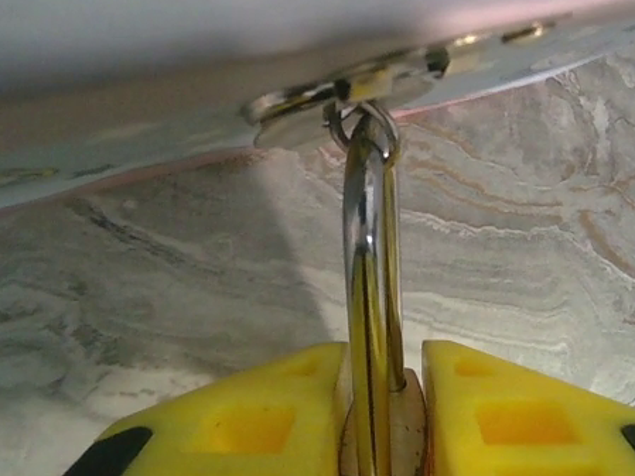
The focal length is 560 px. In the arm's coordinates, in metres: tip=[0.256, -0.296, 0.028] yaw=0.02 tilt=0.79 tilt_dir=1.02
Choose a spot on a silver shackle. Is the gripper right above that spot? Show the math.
Silver shackle: pixel (371, 246)
Spot straight below the gripper: (348, 361)
Offset right in the picture ≈ -0.020 m, after correcting for the viewing angle (in raw pixels, the point is right of the landing spot)
Offset up in the picture ≈ 0.019 m
Picture right, in the arm's axes = (cos(yaw), sin(yaw)) = (cos(0.02), sin(0.02)) = (1.000, 0.020)
Picture up, in the arm's axes = (-sin(yaw), cos(yaw)) = (-0.020, 1.000)
Move = offset right × picture right + offset up × picture up = -0.020 × (1.000, 0.020) + 0.019 × (-0.020, 1.000) = (-0.020, 0.019) m
Target = tip + move = (0.256, -0.296) + (-0.020, 0.019) = (0.236, -0.277) m
Length of the move = √((-0.020)² + 0.019²) = 0.028 m
Lined up (within 0.02 m)? 0.028 ≥ 0.02, so no
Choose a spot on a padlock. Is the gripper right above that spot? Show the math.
Padlock: pixel (405, 434)
Spot straight below the gripper: (348, 361)
Offset right in the picture ≈ -0.010 m, after correcting for the viewing angle (in raw pixels, the point is right of the landing spot)
Offset up in the picture ≈ -0.003 m
Picture right, in the arm's axes = (cos(yaw), sin(yaw)) = (cos(0.02), sin(0.02)) = (1.000, 0.020)
Picture up, in the arm's axes = (-sin(yaw), cos(yaw)) = (-0.020, 1.000)
Move = offset right × picture right + offset up × picture up = -0.010 × (1.000, 0.020) + (-0.003) × (-0.020, 1.000) = (-0.010, -0.003) m
Target = tip + move = (0.256, -0.296) + (-0.010, -0.003) = (0.246, -0.299) m
Length of the move = √((-0.010)² + (-0.003)²) = 0.010 m
Lined up (within 0.02 m)? 0.010 < 0.02, so yes
